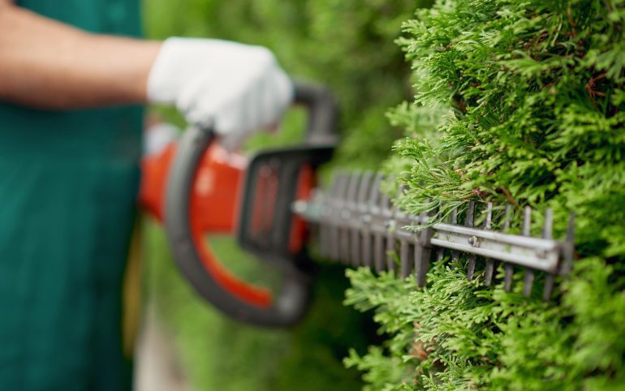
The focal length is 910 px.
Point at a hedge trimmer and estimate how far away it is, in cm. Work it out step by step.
Location: (316, 213)
Opposite edges: (140, 197), (572, 255)
Apparent size = √((572 - 140)² + (255 - 197)²) = 436 px
Physical size ≈ 44.9 cm
Depth = focal length · physical size / apparent size = 910 · 44.9 / 436 = 93.7 cm
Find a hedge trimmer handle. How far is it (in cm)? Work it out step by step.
Location: (220, 212)
Opposite edges: (227, 314), (298, 83)
Apparent size = √((298 - 227)² + (314 - 83)²) = 242 px
Physical size ≈ 25.6 cm
Depth = focal length · physical size / apparent size = 910 · 25.6 / 242 = 96.3 cm
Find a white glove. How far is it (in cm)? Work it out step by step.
Location: (221, 83)
Opposite edges: (153, 67), (290, 101)
Apparent size = √((290 - 153)² + (101 - 67)²) = 141 px
Physical size ≈ 13.8 cm
Depth = focal length · physical size / apparent size = 910 · 13.8 / 141 = 89.1 cm
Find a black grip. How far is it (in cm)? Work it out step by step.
Location: (182, 223)
Opposite edges: (223, 311), (299, 82)
Apparent size = √((299 - 223)² + (311 - 82)²) = 241 px
Physical size ≈ 25.1 cm
Depth = focal length · physical size / apparent size = 910 · 25.1 / 241 = 94.8 cm
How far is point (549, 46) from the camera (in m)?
0.581
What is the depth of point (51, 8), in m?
0.911
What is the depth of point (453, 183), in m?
0.607
